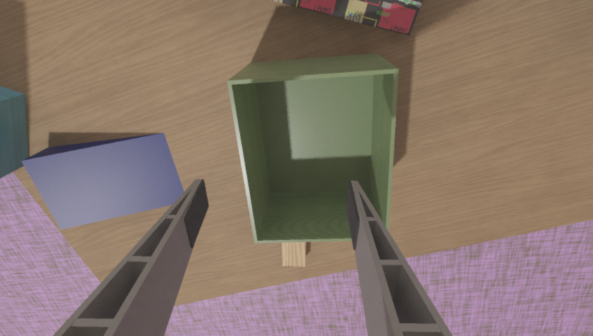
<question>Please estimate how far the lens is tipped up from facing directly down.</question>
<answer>26°.</answer>
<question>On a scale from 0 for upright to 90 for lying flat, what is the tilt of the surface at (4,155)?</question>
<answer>0°.</answer>
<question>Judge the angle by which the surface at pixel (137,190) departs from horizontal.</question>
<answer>15°.</answer>
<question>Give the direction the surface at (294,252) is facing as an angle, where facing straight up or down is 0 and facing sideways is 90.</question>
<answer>0°.</answer>
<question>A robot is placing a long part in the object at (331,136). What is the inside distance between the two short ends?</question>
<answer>10.3 centimeters.</answer>
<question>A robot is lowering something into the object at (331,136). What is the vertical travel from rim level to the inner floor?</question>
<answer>6.4 centimeters.</answer>
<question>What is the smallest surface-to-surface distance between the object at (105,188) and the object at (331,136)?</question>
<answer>7.3 centimeters.</answer>
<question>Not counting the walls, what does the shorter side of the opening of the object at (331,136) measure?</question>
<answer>8.4 centimeters.</answer>
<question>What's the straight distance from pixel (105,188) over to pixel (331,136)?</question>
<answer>19.0 centimeters.</answer>
